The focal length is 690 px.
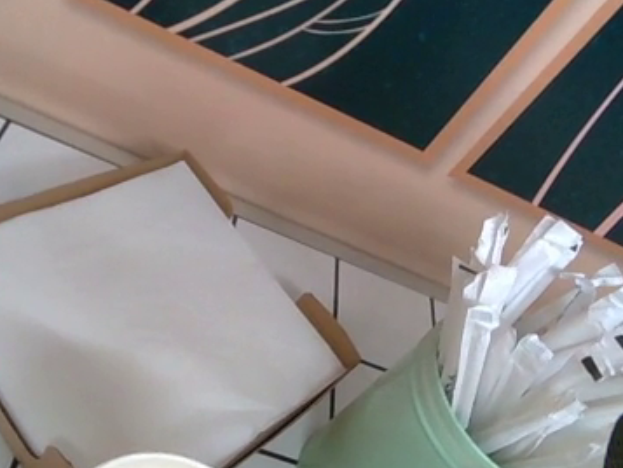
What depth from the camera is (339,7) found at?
494 millimetres

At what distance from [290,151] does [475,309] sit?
30.5 centimetres

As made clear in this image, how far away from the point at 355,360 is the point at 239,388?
0.089 metres

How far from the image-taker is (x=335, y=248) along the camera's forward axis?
25.05 inches

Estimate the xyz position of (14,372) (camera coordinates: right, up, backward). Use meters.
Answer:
(-0.163, -0.076, -0.371)

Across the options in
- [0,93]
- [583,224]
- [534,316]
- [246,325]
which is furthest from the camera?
[583,224]

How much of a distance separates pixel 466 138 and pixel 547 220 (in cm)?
20.7

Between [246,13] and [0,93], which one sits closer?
[246,13]

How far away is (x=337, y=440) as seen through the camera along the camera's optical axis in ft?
1.426

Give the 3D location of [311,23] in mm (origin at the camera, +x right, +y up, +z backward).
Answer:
(0, 156, -504)

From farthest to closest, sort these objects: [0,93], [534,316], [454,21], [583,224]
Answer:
1. [583,224]
2. [0,93]
3. [454,21]
4. [534,316]

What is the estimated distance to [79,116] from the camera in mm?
570

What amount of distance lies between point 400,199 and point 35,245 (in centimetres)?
32.3

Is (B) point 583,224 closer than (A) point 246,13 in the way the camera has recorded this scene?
No

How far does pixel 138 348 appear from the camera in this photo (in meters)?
0.415

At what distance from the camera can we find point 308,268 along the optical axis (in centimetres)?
59.3

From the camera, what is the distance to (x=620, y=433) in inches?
3.78

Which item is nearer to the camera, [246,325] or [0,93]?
[246,325]

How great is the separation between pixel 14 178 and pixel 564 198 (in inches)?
17.84

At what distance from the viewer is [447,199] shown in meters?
0.619

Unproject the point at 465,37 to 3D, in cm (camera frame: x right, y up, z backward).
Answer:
(11.2, 14.4, -50.7)

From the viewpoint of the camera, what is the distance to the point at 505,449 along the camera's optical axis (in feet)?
1.150

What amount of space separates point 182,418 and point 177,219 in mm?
148
